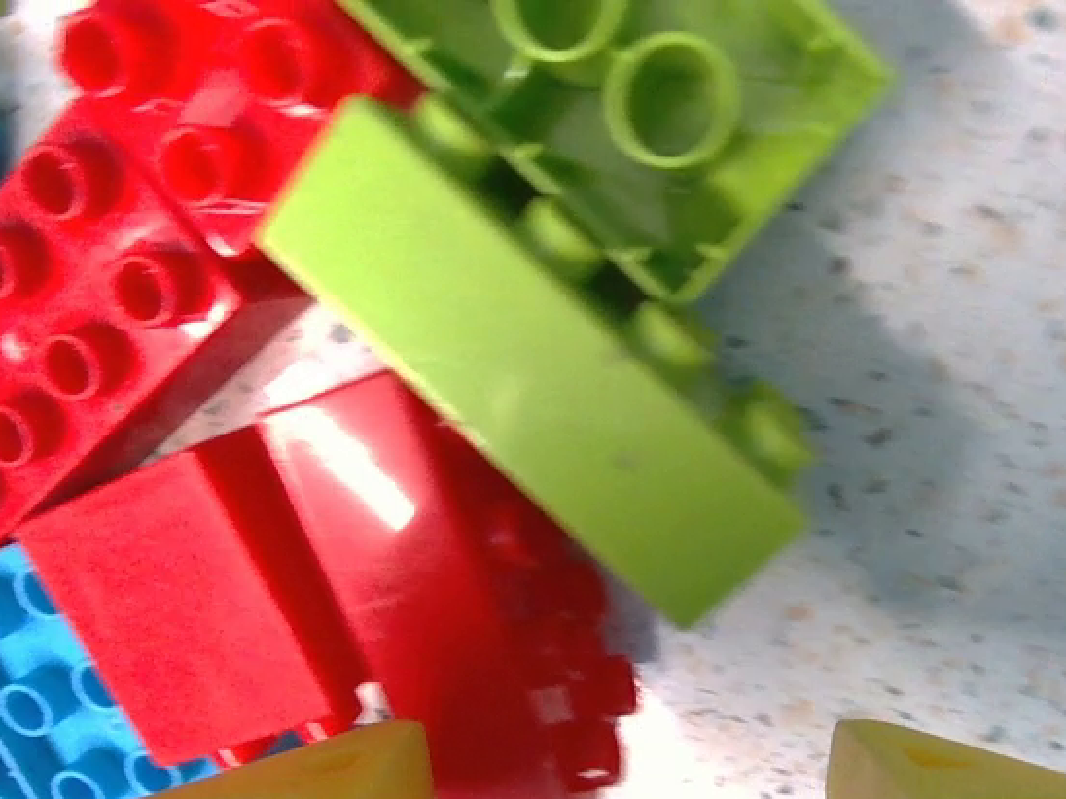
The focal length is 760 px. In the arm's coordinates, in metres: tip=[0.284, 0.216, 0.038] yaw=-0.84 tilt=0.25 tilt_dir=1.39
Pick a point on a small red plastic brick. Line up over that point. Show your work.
Small red plastic brick: pixel (471, 603)
Spot straight below the gripper: (644, 685)
Offset right in the image ≈ -0.018 m
Offset up in the image ≈ 0.019 m
Image right, in the arm's axes = (cos(yaw), sin(yaw)) = (cos(-0.84), sin(-0.84)) = (0.667, -0.745)
Image up, in the arm's axes = (-sin(yaw), cos(yaw)) = (0.745, 0.667)
Move = offset right × image right + offset up × image up = -0.018 × (0.667, -0.745) + 0.019 × (0.745, 0.667) = (0.002, 0.026) m
New position = tip + move = (0.284, 0.216) + (0.002, 0.026) = (0.286, 0.242) m
Length of the move = √(0.002² + 0.026²) = 0.026 m
Lined up to begin with (within 0.02 m)? 0.026 ≥ 0.02, so no
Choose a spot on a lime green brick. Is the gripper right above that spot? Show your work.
Lime green brick: pixel (584, 383)
Spot straight below the gripper: (644, 685)
Offset right in the image ≈ -0.003 m
Offset up in the image ≈ 0.046 m
Image right, in the arm's axes = (cos(yaw), sin(yaw)) = (cos(-0.84), sin(-0.84)) = (0.667, -0.745)
Image up, in the arm's axes = (-sin(yaw), cos(yaw)) = (0.745, 0.667)
Move = offset right × image right + offset up × image up = -0.003 × (0.667, -0.745) + 0.046 × (0.745, 0.667) = (0.032, 0.033) m
New position = tip + move = (0.284, 0.216) + (0.032, 0.033) = (0.316, 0.249) m
Length of the move = √(0.032² + 0.033²) = 0.046 m
Lined up (within 0.02 m)? 0.046 ≥ 0.02, so no
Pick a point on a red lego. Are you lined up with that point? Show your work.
Red lego: pixel (216, 92)
Spot straight below the gripper: (644, 685)
Offset right in the image ≈ -0.050 m
Offset up in the image ≈ 0.079 m
Image right, in the arm's axes = (cos(yaw), sin(yaw)) = (cos(-0.84), sin(-0.84)) = (0.667, -0.745)
Image up, in the arm's axes = (-sin(yaw), cos(yaw)) = (0.745, 0.667)
Move = offset right × image right + offset up × image up = -0.050 × (0.667, -0.745) + 0.079 × (0.745, 0.667) = (0.026, 0.090) m
New position = tip + move = (0.284, 0.216) + (0.026, 0.090) = (0.310, 0.306) m
Length of the move = √(0.026² + 0.090²) = 0.094 m
Lined up (within 0.02 m)? 0.094 ≥ 0.02, so no
